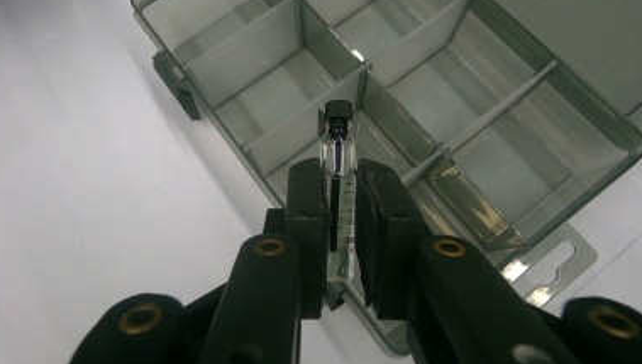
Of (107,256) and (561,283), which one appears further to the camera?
(107,256)

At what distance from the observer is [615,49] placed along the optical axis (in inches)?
7.80

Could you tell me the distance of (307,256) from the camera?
0.254 feet

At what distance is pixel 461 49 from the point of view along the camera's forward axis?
0.659 feet

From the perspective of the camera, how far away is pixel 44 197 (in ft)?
0.617

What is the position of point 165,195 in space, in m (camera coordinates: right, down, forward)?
(-0.080, 0.007, 0.187)

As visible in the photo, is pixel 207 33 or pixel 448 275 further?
pixel 207 33

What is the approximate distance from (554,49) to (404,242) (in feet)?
0.600

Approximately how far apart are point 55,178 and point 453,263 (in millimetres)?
207

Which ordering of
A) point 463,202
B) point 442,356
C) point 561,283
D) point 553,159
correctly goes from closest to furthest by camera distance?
point 442,356, point 561,283, point 463,202, point 553,159

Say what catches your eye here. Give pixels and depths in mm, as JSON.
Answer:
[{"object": "black cap", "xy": [337, 110], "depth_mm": 98}]

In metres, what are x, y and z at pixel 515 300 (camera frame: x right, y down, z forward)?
(0.030, 0.019, 0.058)

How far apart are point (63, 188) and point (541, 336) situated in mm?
217

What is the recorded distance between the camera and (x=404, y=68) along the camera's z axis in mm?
188

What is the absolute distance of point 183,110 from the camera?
0.198m

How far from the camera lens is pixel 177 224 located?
183mm

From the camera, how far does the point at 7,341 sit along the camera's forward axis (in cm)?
17.1

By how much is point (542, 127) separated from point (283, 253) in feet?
0.571
